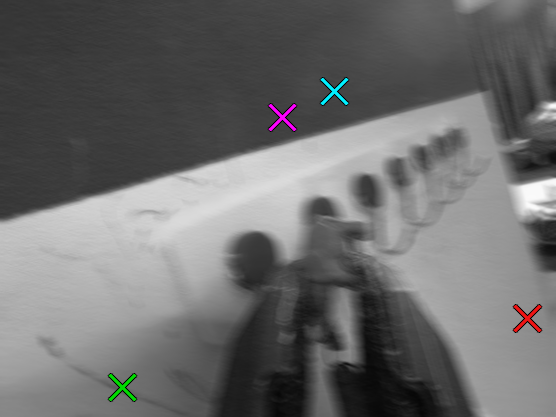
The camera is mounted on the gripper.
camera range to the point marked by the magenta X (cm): 14.6
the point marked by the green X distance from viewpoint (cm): 8.7
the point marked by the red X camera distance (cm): 31.0
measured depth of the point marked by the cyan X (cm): 17.8
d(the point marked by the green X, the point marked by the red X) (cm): 34.4
